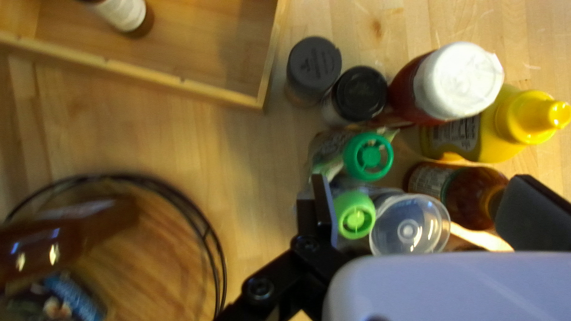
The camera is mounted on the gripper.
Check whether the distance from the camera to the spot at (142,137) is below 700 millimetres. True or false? true
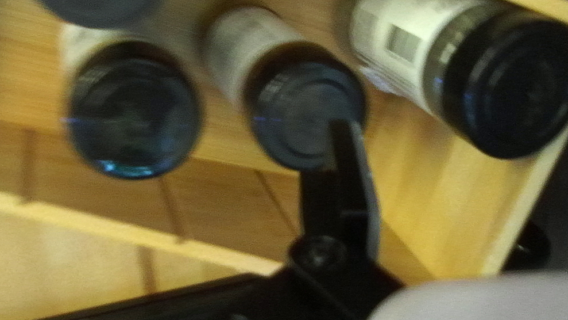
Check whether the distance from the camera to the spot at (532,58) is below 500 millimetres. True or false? true
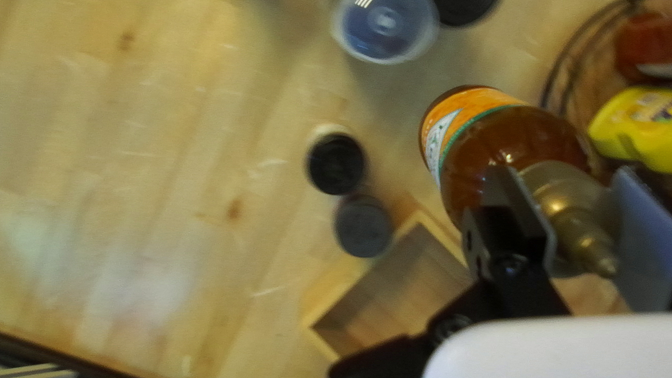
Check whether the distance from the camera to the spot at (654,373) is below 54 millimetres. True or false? false
